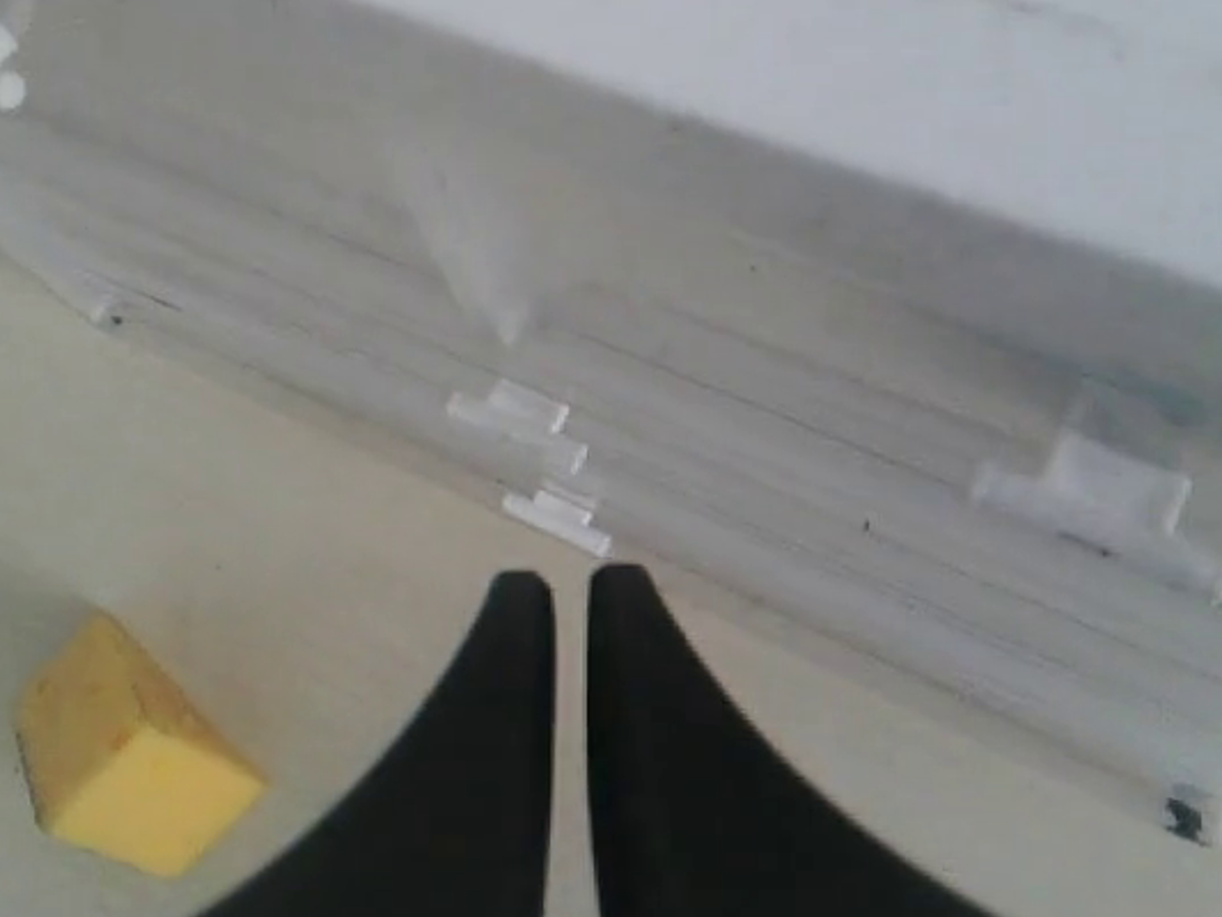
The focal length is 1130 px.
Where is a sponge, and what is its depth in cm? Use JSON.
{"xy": [131, 741], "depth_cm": 26.7}
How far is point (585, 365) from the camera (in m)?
0.187
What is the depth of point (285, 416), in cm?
34.4
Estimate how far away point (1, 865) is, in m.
0.308
